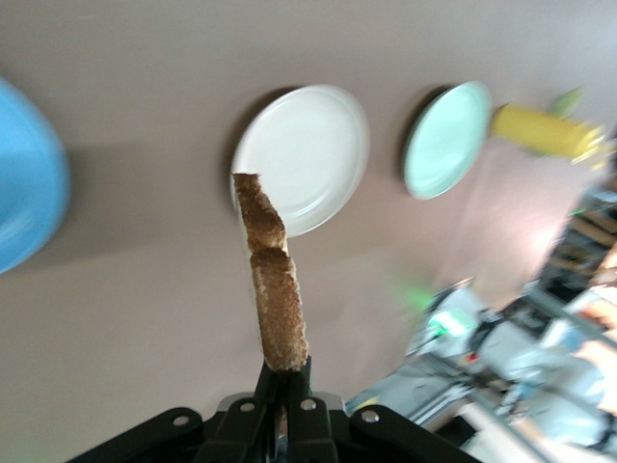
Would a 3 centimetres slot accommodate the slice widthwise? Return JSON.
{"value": true}
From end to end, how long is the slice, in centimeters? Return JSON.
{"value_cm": 8.7}
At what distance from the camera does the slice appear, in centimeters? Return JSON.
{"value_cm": 14.1}
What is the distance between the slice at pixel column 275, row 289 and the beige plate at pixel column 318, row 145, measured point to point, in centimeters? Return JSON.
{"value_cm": 37.6}
